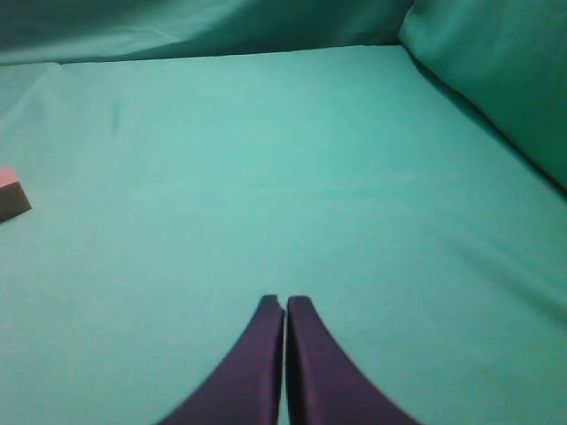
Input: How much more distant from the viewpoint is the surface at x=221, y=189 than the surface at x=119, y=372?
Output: About 5.1 in.
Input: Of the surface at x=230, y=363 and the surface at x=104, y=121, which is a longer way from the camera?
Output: The surface at x=104, y=121.
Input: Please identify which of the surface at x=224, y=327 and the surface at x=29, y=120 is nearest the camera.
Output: The surface at x=224, y=327.
